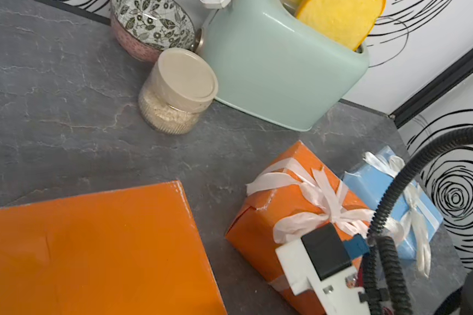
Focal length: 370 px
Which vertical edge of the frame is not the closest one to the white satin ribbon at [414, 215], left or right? left
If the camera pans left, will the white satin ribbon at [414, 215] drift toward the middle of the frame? no
